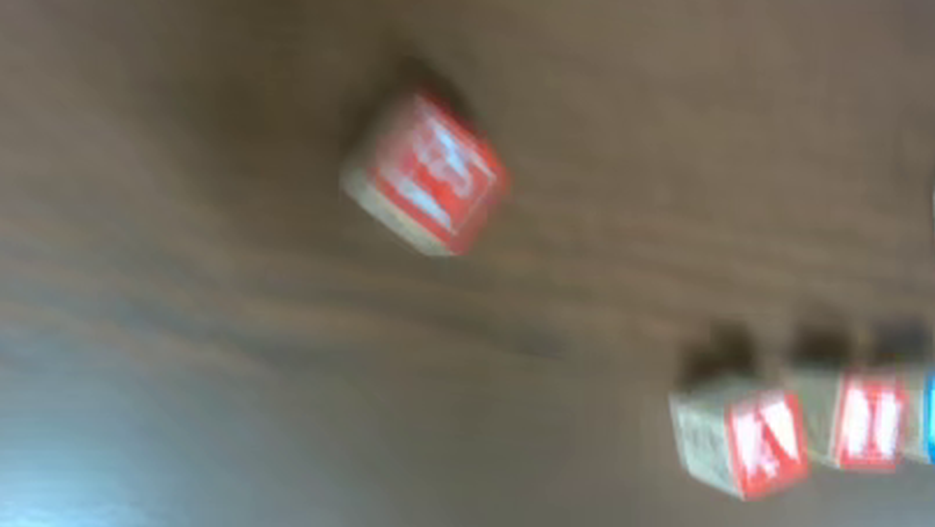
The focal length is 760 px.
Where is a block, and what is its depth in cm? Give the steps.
Location: (741, 426)
Edges: (681, 450), (801, 426)
Span in pixels = √((801 − 681)² + (450 − 426)²) = 122 px
Real span ≈ 4.2 cm
Depth = focal length × real span ÷ span in pixels = 760 × 4.2 ÷ 122 = 26.2 cm
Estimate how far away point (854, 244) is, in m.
0.298
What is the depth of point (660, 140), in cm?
26.8
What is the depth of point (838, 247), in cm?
29.6
